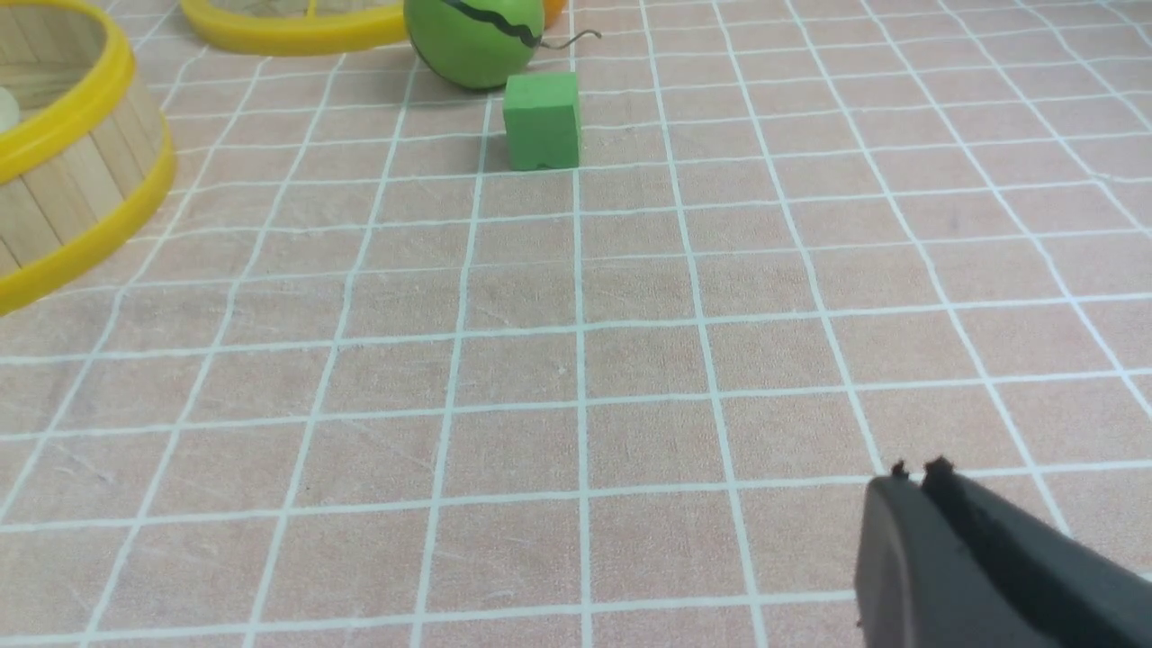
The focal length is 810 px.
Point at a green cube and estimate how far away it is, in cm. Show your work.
Pixel: (542, 95)
Edges: (539, 73), (544, 168)
Span in the image = sqrt((544 - 539)^2 + (168 - 73)^2) = 95 px
Actual span ≈ 4.7 cm
Distance from the camera = focal length * actual span / span in the image = 810 * 4.7 / 95 = 40.1 cm
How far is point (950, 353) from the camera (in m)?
0.32
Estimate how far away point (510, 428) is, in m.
0.30
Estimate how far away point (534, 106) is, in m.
0.40
